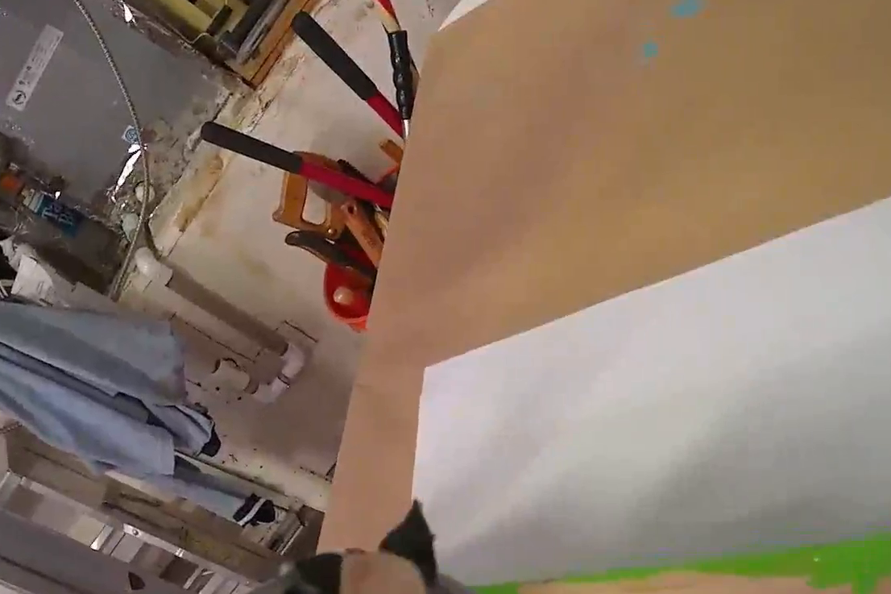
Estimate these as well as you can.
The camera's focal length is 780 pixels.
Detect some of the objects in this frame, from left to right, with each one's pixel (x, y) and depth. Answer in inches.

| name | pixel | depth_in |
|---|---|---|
| blue cloth | [188, 481] | 45.5 |
| red handled tool | [325, 47] | 39.7 |

